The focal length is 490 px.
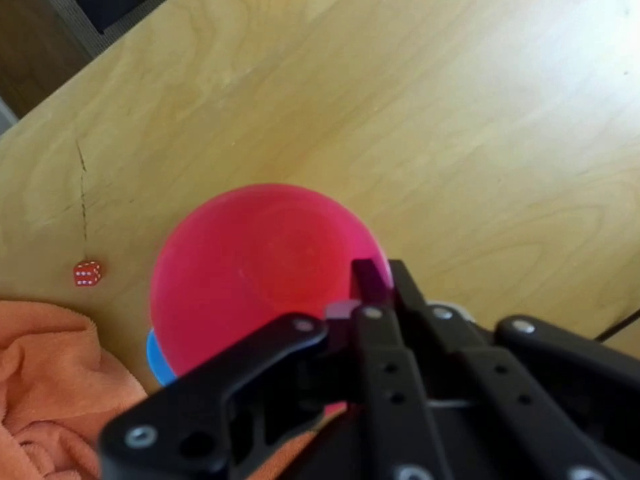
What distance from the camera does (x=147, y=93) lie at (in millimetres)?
335

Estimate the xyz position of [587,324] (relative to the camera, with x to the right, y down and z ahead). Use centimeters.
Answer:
(21.7, 6.9, 41.4)

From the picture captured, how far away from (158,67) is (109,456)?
30.7cm

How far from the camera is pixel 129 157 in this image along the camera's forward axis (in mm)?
347

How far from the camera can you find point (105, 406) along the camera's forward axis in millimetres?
361

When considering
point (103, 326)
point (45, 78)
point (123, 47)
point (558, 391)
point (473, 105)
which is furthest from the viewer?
point (45, 78)

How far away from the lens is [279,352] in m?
0.108

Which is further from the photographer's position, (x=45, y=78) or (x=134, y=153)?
(x=45, y=78)

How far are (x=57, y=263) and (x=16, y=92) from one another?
0.923m

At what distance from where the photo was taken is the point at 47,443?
36.7cm

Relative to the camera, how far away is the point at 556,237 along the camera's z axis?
1.279 ft

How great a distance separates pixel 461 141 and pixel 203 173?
189 millimetres

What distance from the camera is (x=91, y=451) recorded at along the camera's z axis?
0.252 feet

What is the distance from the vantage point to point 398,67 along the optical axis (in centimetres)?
34.3

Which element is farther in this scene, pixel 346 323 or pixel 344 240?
pixel 344 240

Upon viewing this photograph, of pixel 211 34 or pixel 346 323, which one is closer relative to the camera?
pixel 346 323

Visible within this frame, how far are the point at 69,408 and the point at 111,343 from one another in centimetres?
5.9

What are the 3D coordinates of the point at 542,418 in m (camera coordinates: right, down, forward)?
(0.037, 0.030, 0.084)

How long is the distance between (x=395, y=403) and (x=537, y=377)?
0.151 feet

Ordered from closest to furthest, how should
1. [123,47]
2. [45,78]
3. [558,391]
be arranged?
[558,391], [123,47], [45,78]

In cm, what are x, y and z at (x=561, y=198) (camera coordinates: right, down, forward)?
(18.0, -3.1, 38.0)

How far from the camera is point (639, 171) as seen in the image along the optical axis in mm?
378

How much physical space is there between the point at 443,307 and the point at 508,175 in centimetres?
26.9
